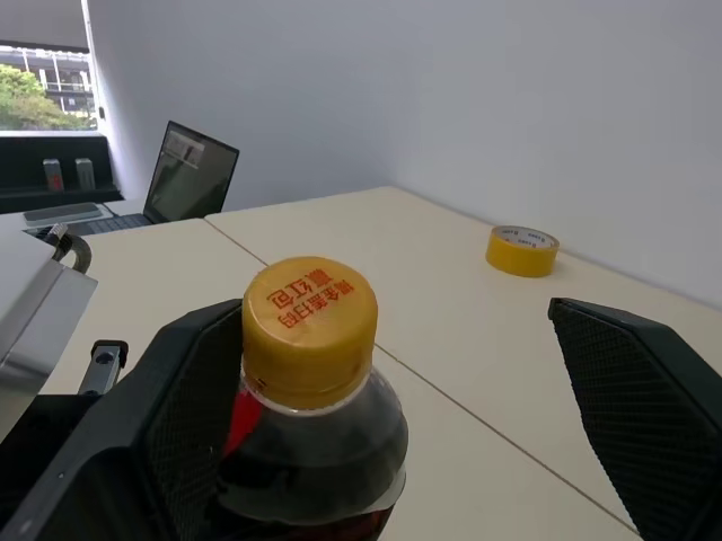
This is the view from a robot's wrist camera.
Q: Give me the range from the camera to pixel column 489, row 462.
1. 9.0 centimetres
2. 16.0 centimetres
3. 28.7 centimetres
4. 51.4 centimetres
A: 3. 28.7 centimetres
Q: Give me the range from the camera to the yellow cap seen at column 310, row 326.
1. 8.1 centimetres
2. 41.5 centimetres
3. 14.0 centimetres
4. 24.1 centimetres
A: 1. 8.1 centimetres
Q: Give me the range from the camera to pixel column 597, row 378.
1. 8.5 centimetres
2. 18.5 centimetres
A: 1. 8.5 centimetres
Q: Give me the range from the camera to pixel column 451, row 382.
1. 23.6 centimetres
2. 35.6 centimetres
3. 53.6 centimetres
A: 2. 35.6 centimetres
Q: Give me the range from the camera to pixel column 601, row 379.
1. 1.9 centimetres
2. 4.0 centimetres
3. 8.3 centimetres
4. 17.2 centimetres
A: 3. 8.3 centimetres
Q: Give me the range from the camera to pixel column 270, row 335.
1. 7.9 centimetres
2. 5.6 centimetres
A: 1. 7.9 centimetres
